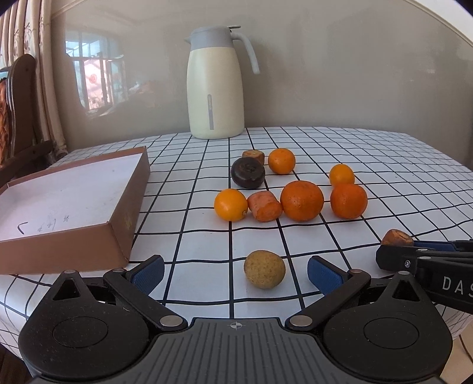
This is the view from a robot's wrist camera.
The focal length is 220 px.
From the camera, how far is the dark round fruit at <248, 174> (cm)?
26.7 centimetres
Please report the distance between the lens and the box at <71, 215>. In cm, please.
23.6 centimetres
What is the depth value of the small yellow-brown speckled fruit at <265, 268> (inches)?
5.4 inches
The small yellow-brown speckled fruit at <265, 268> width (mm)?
28 millimetres
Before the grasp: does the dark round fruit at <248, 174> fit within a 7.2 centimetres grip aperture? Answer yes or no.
yes
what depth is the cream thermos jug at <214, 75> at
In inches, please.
16.4 inches
